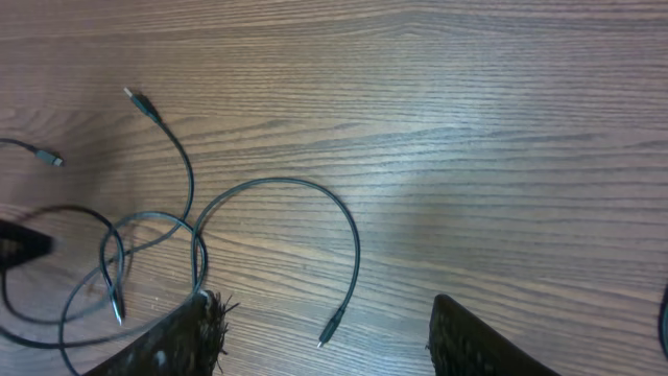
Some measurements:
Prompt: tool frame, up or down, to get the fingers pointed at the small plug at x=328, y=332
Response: down

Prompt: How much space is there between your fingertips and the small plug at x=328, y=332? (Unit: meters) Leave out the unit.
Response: 0.249

